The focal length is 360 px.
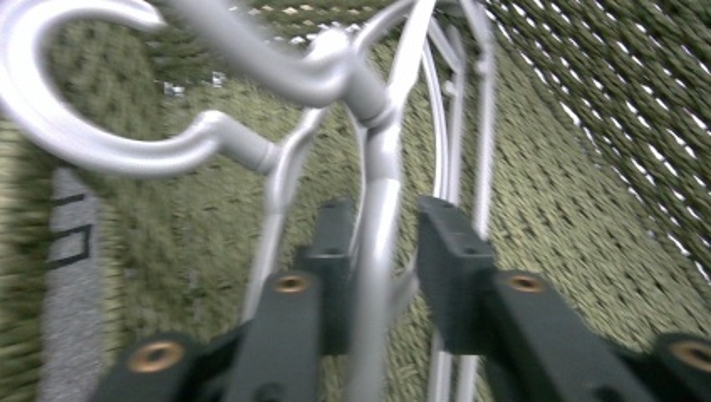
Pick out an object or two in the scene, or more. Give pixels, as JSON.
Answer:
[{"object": "silver-grey hanger", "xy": [378, 168]}]

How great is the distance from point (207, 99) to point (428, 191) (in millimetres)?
162

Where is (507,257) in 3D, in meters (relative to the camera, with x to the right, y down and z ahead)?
(0.082, 0.031, 0.194)

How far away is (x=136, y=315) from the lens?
13.0 centimetres

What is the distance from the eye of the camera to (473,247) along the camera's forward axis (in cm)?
8.1

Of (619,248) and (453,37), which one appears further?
(453,37)

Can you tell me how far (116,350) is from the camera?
0.114 meters

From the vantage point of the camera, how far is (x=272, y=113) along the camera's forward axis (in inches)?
9.53

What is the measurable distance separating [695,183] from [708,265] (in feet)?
0.142

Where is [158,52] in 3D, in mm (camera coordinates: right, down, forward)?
(-125, -95, 231)

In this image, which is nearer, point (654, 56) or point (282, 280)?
point (282, 280)

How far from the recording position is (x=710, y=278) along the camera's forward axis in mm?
183

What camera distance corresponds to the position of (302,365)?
0.051 meters

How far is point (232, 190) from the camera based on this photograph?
0.216 m

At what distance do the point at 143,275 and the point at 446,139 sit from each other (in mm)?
181

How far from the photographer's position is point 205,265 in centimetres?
19.5

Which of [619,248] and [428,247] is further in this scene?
[619,248]

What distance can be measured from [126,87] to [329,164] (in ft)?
0.374
